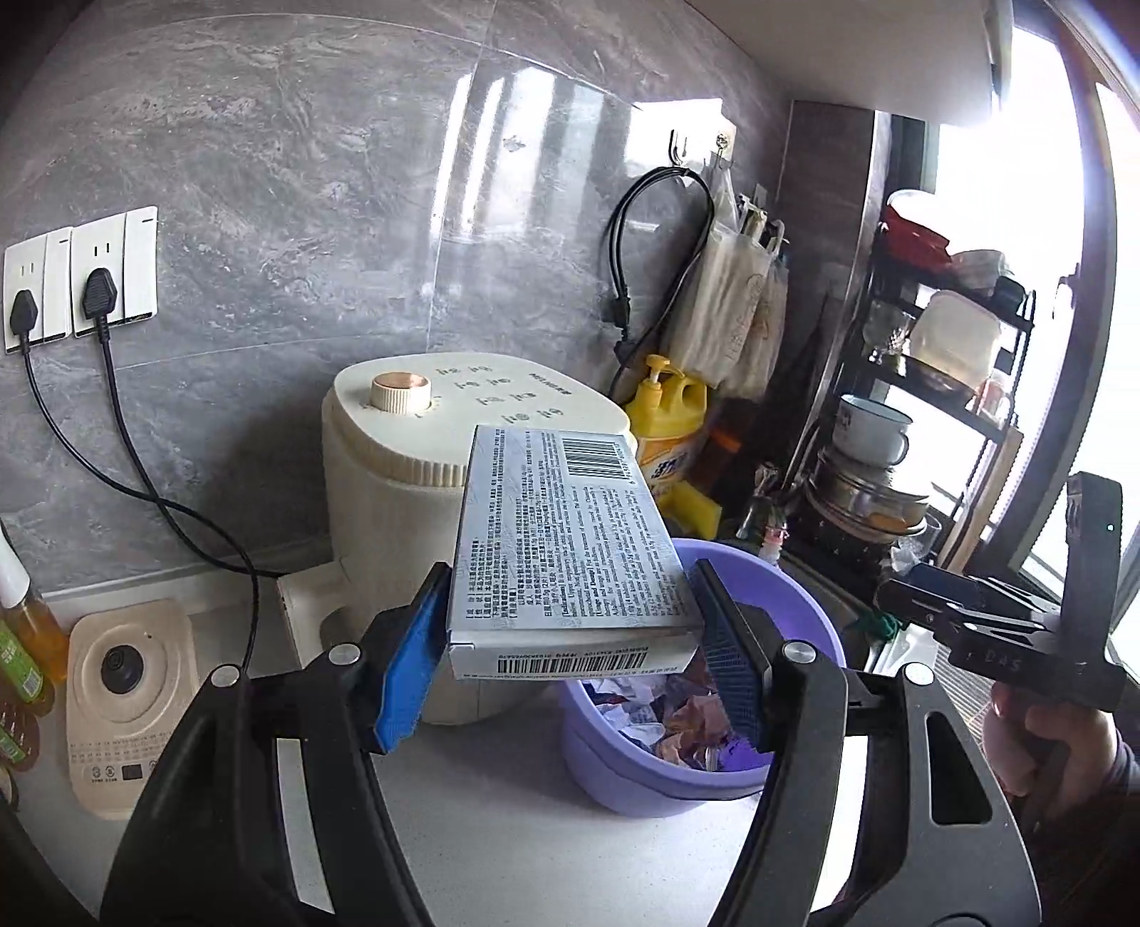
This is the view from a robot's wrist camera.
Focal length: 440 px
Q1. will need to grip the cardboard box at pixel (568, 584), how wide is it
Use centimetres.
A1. Around 6.0 cm.

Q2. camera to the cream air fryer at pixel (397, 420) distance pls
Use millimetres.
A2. Around 233 mm.

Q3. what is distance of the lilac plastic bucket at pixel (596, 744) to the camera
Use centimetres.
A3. Around 18.5 cm.

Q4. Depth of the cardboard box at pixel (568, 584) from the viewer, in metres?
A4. Around 0.106 m.

